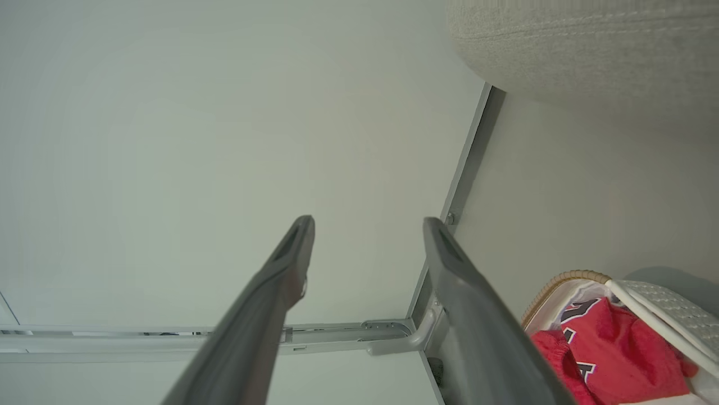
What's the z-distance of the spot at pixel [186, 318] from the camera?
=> 78.3 centimeters
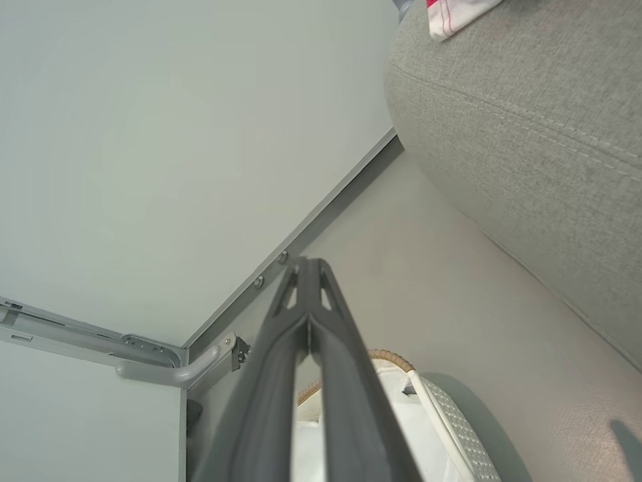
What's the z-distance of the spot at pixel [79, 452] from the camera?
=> 55.0 centimeters
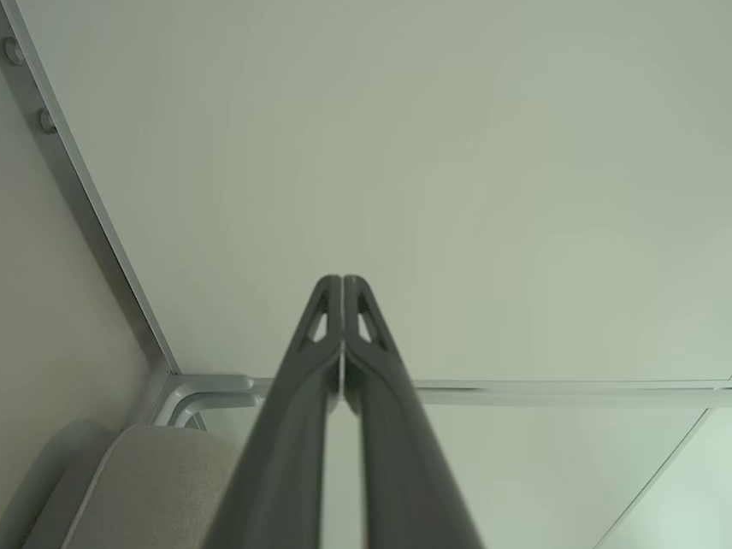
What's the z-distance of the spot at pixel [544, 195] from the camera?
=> 58.8 centimeters
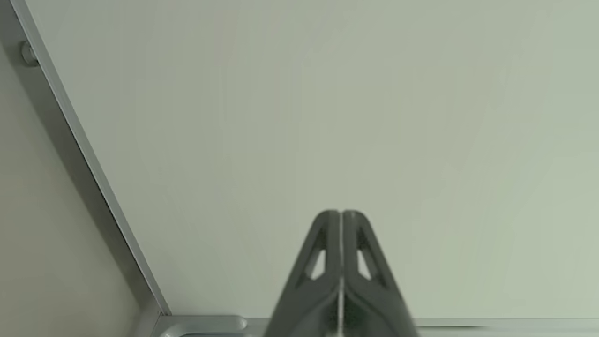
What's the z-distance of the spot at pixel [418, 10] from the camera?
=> 50.3 centimeters
